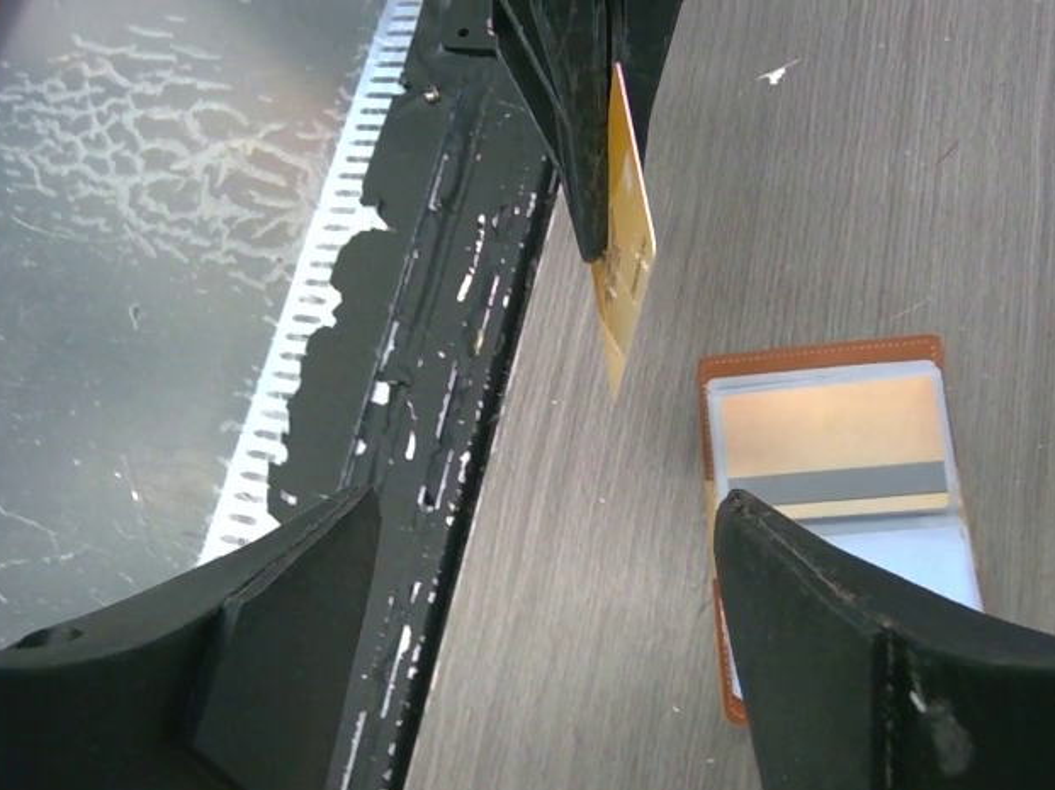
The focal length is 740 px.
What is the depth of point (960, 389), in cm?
31.3
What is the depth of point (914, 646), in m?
0.070
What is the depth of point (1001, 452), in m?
0.303
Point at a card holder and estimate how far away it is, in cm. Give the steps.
Position in the image: (821, 415)
Endpoints: (705, 496), (955, 470)
Apparent size = √((955 - 705)² + (496 - 470)²) = 251 px
Real size ≈ 9.9 cm
Depth = focal length · real size / apparent size = 740 · 9.9 / 251 = 29.2 cm
